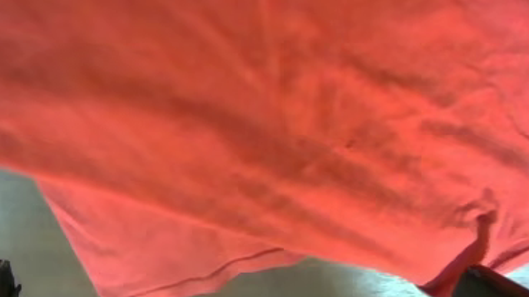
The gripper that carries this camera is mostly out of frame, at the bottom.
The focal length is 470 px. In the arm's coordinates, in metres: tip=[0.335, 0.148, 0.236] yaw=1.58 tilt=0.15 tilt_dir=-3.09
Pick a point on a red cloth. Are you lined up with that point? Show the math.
Red cloth: pixel (232, 40)
Spot straight below the gripper: (238, 69)
Gap right in the picture ≈ -0.004 m
Gap up in the picture ≈ 0.021 m
Picture right, in the arm's axes = (cos(yaw), sin(yaw)) = (cos(1.58), sin(1.58)) = (-0.009, 1.000)
Picture up, in the arm's axes = (-sin(yaw), cos(yaw)) = (-1.000, -0.009)
Move = gap right × picture right + gap up × picture up = -0.004 × (-0.009, 1.000) + 0.021 × (-1.000, -0.009) = (-0.021, -0.004) m
New position = tip + move = (0.335, 0.148) + (-0.021, -0.004) = (0.314, 0.144) m
Distance to move = √((-0.021)² + (-0.004)²) = 0.021 m
Lined up (within 0.02 m)? 0.021 ≥ 0.02, so no
